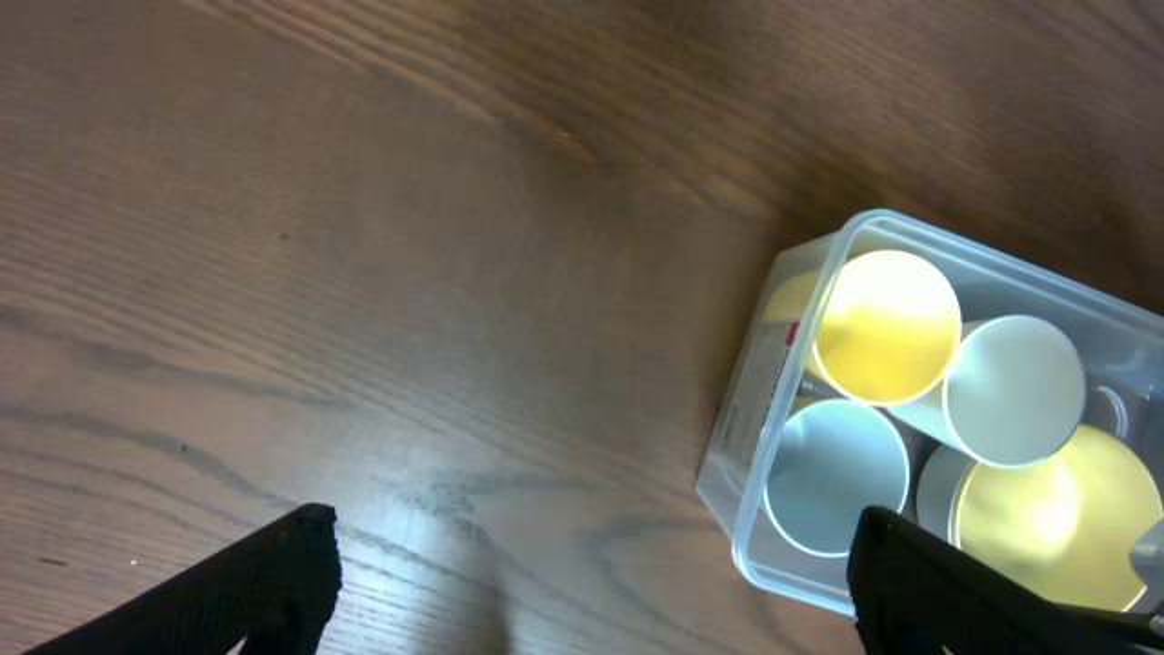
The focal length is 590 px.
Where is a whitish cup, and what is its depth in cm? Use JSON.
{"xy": [1013, 386], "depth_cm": 29.6}
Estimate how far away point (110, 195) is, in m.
0.316
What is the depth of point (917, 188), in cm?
38.1
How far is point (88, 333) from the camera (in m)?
0.317
